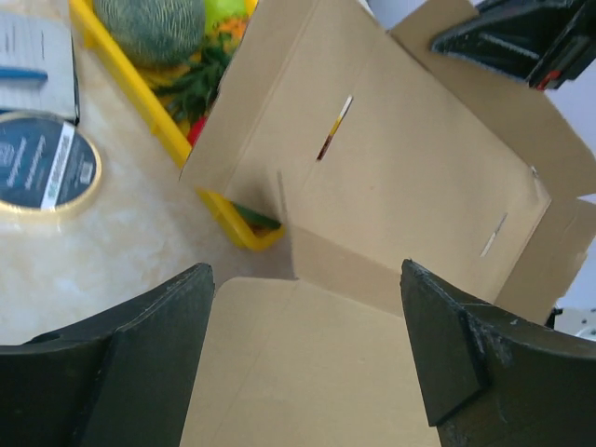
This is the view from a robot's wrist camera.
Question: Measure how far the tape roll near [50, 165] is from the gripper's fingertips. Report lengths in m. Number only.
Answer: 0.310

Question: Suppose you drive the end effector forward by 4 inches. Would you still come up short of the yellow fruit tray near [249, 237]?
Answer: Yes

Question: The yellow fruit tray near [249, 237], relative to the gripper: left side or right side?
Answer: left

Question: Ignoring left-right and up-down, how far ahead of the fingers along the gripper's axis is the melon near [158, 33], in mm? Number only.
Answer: 321

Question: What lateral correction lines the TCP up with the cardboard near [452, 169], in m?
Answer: right 0.148

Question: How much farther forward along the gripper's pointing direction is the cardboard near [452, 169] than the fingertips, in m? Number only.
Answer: 0.198

